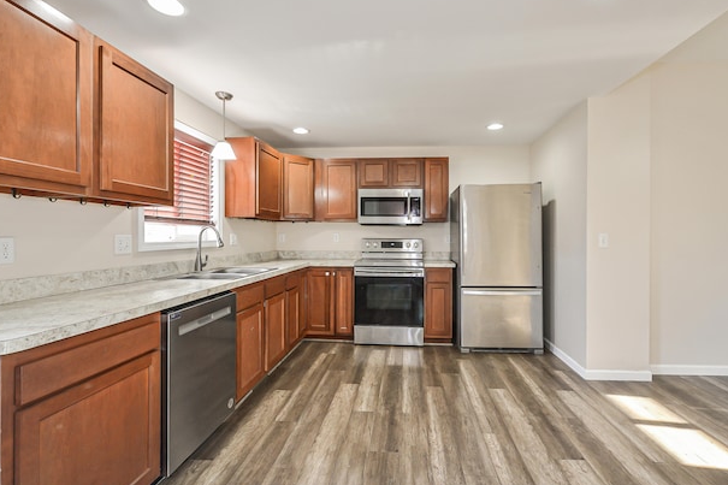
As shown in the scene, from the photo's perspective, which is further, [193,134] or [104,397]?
[193,134]

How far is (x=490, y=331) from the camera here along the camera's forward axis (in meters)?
3.29

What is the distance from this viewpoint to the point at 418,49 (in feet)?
6.29

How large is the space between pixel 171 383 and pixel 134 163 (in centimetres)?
109

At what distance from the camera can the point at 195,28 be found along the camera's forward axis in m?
1.74

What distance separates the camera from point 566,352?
3.02m

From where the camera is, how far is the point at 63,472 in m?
1.08

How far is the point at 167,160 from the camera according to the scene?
1.91 meters

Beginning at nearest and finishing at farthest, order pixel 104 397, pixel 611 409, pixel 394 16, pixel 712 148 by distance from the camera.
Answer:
pixel 104 397
pixel 394 16
pixel 611 409
pixel 712 148

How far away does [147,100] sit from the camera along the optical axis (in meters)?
1.75

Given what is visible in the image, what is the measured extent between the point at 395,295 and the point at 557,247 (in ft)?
5.50

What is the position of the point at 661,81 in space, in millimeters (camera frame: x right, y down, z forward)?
(2447, -1325, 2636)

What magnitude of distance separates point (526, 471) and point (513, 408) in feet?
2.05

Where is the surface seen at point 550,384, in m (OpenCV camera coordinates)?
(1.48, 1.12, 2.58)

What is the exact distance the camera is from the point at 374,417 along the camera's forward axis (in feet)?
6.99

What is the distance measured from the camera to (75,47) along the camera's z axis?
4.51 ft

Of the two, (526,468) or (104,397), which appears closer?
(104,397)

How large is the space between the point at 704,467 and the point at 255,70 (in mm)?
3382

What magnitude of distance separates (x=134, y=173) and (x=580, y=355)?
3439 mm

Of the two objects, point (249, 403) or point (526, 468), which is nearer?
point (526, 468)

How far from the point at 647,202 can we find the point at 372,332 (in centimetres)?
272

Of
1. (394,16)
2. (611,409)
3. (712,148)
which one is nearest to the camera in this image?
(394,16)

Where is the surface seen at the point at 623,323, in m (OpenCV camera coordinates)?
(2.11, 0.65, 2.63)
